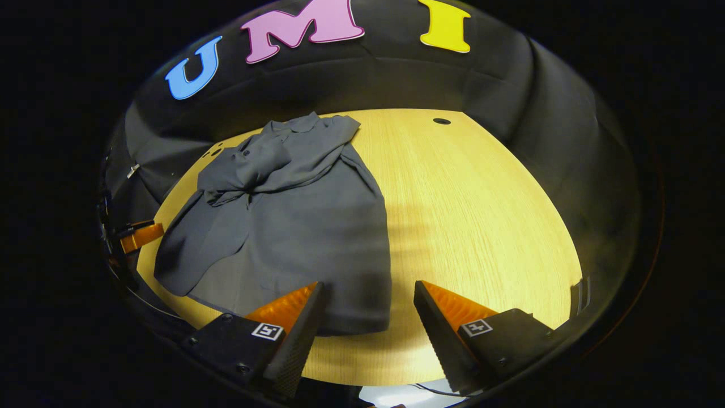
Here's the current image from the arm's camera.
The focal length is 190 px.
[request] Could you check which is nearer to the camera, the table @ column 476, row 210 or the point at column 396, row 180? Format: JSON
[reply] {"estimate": "table @ column 476, row 210"}
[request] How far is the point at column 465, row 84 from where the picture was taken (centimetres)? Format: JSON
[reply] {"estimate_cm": 41.6}
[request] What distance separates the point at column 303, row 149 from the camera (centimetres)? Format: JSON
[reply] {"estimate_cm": 38.4}
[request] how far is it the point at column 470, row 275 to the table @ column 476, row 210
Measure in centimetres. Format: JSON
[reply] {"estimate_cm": 10.8}
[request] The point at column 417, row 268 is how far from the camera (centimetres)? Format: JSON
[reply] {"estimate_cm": 18.3}
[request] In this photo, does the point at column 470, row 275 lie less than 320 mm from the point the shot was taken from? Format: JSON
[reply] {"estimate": true}
